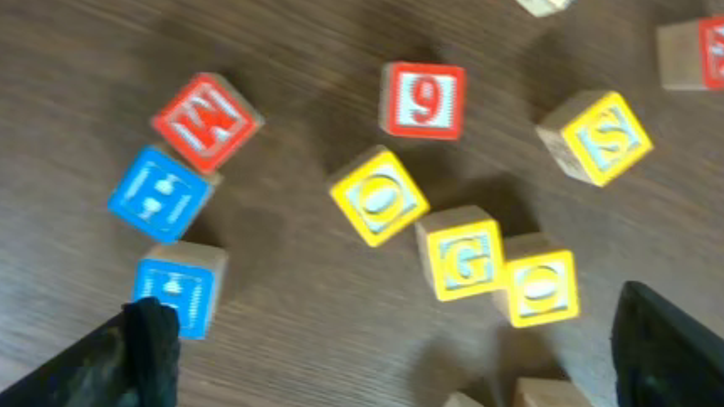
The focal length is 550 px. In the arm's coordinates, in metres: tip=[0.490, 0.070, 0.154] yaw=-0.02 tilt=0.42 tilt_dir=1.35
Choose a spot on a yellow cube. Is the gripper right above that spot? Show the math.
Yellow cube: pixel (378, 197)
Where the gripper would land: (345, 198)
Gap right in the picture ≈ 0.014 m
Gap up in the picture ≈ 0.000 m
Picture right, in the arm's axes = (cos(yaw), sin(yaw)) = (cos(-0.02), sin(-0.02)) = (1.000, -0.020)
Picture up, in the arm's axes = (-sin(yaw), cos(yaw)) = (0.020, 1.000)
Move = gap right × picture right + gap up × picture up = 0.014 × (1.000, -0.020) + 0.000 × (0.020, 1.000) = (0.014, 0.000) m
New position = tip + move = (0.490, 0.070) + (0.014, 0.000) = (0.504, 0.070) m
Length of the move = √(0.014² + 0.000²) = 0.014 m
Lined up (within 0.02 m)? 0.014 < 0.02, so yes
